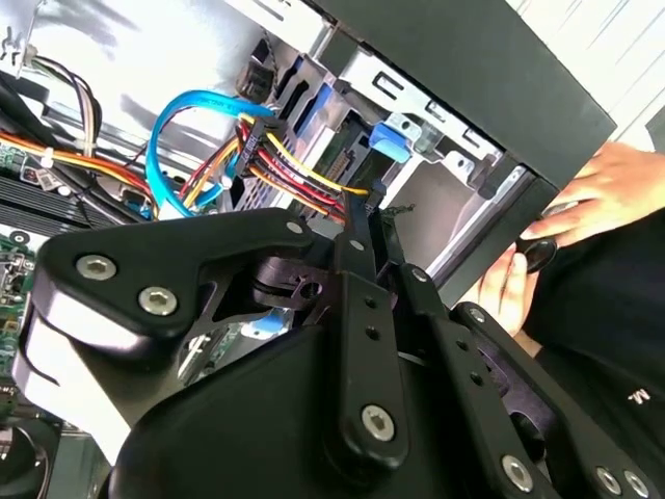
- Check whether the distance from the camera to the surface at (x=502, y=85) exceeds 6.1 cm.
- Yes
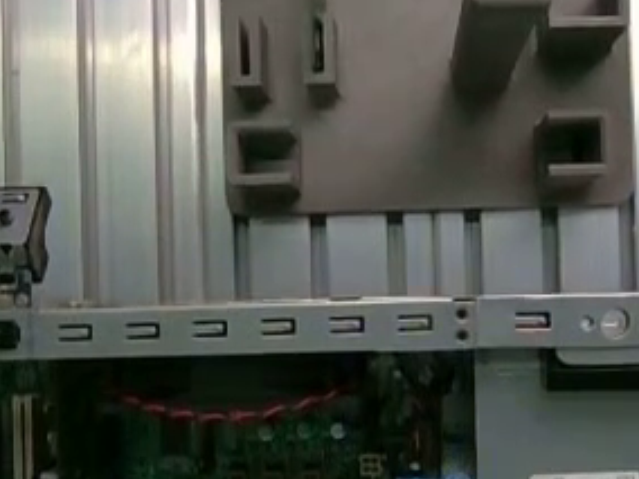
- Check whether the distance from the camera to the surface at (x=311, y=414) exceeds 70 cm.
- No
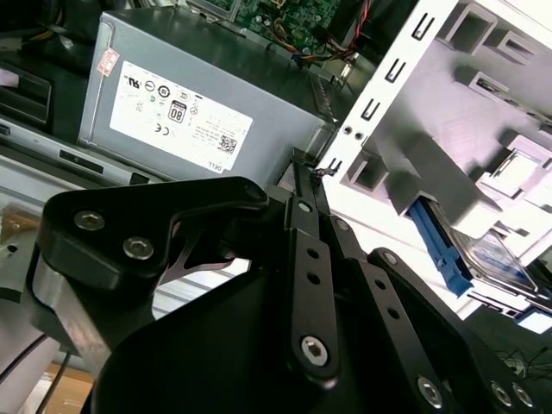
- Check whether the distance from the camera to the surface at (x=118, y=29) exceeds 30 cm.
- No
